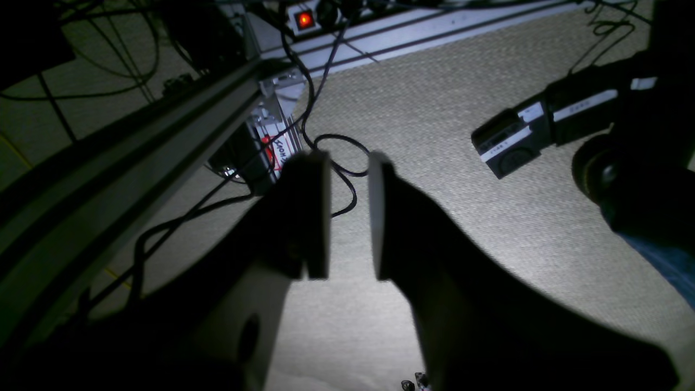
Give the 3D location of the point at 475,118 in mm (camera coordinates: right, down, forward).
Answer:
(272, -166, 638)

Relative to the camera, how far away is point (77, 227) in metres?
0.181

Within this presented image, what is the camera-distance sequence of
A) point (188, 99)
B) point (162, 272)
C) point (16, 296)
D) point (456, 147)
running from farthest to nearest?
point (162, 272) > point (456, 147) > point (188, 99) > point (16, 296)

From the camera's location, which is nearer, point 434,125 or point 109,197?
point 109,197

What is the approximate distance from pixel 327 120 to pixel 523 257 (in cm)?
67.1

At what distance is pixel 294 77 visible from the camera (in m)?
0.523

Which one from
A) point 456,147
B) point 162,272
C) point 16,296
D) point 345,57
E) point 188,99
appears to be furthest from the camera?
point 162,272

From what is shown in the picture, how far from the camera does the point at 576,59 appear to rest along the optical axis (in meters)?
0.573

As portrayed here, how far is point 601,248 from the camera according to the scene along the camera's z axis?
2.685 feet

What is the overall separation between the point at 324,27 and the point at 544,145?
1.633 ft

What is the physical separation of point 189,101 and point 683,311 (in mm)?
1493

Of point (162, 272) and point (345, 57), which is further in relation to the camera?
point (162, 272)

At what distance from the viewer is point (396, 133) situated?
66.7 centimetres

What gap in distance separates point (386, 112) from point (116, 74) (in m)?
0.748

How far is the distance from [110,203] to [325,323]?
1.022m

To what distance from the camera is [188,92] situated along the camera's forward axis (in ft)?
1.002

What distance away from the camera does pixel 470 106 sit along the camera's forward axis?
62.6 cm

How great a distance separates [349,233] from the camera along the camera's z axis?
857 mm

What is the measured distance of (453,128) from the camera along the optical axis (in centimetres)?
65.3

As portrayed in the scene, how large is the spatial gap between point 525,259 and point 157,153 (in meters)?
0.929

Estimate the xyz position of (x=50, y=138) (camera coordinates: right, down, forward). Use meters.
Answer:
(-0.953, -0.183, 0.935)

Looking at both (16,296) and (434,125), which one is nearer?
(16,296)

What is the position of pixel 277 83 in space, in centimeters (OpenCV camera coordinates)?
(-12.6, -19.9, 52.7)
